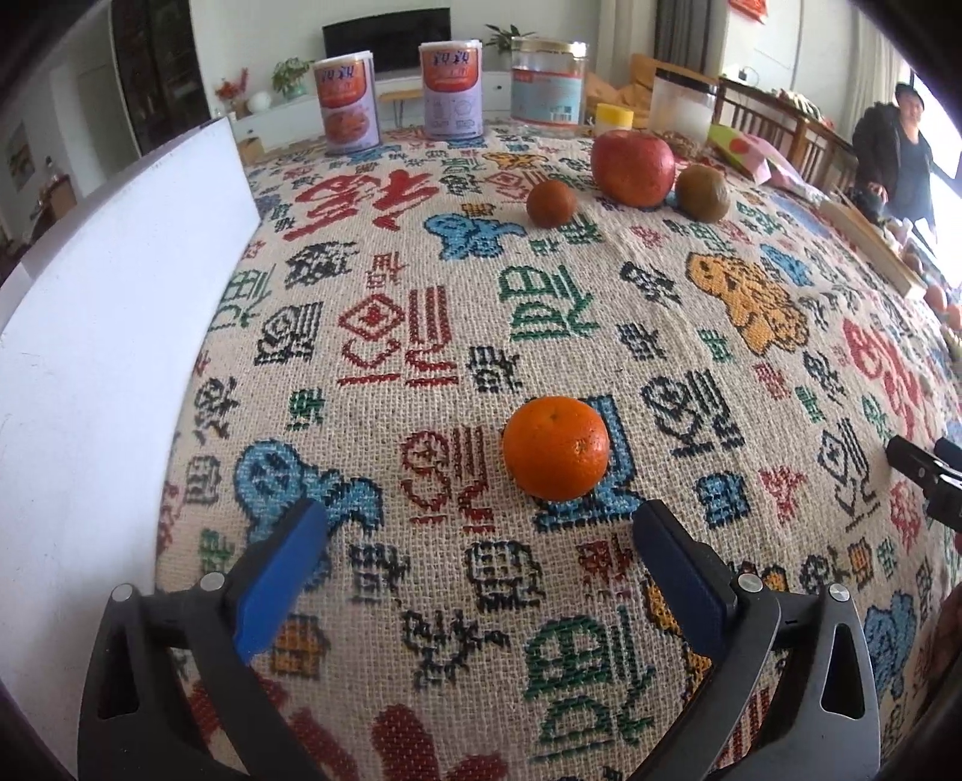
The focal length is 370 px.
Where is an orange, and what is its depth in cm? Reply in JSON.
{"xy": [557, 448], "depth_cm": 10.0}
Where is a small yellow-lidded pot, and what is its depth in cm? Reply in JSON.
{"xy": [614, 118], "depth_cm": 32.2}
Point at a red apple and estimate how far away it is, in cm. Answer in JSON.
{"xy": [632, 169], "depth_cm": 20.4}
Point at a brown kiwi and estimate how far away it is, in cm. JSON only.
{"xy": [702, 193], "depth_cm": 21.1}
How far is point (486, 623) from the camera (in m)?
0.093
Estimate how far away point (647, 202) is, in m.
0.225
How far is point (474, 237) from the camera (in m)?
0.203
